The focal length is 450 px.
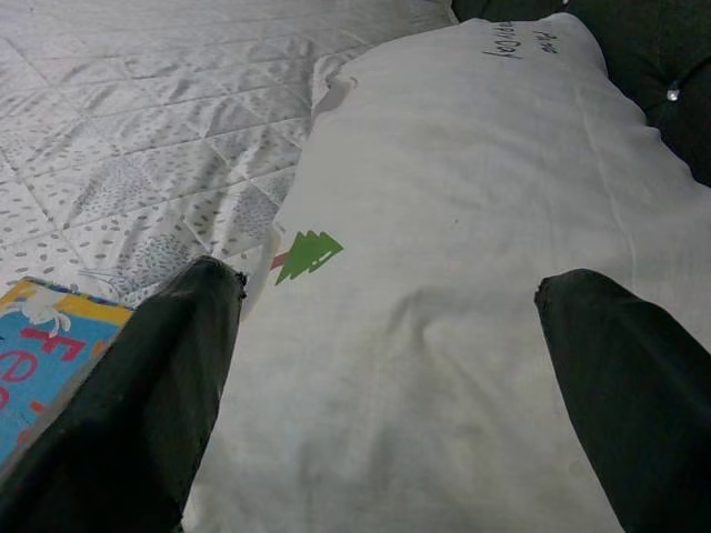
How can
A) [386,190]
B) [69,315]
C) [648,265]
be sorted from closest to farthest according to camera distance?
[648,265] → [386,190] → [69,315]

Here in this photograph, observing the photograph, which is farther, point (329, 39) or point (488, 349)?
point (329, 39)

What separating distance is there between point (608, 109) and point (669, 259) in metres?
0.157

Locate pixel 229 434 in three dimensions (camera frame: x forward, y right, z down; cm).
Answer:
(23.1, -6.5, 8.7)

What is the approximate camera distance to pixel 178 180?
49.2 centimetres

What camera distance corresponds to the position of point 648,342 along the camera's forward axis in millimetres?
70

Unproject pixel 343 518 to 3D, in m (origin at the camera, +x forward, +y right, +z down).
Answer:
(0.202, -0.006, 0.114)

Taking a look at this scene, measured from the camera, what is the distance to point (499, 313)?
0.202 m

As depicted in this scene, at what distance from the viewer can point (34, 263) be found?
0.380 meters

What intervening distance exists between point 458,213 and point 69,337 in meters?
0.291

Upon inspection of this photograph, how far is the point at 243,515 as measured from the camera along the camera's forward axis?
0.230 meters

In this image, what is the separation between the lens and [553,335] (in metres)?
0.096

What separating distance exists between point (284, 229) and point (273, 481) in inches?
6.30

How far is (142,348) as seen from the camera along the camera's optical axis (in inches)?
2.51

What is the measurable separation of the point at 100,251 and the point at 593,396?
0.419 m

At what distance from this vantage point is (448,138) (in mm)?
289

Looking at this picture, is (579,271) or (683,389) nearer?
(683,389)

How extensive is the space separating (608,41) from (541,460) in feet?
1.543

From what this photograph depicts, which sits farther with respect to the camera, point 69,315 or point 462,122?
point 69,315

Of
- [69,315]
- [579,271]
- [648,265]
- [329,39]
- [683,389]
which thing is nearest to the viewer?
[683,389]

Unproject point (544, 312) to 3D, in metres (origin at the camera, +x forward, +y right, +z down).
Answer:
(0.101, 0.042, 0.011)

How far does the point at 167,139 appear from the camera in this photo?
546mm
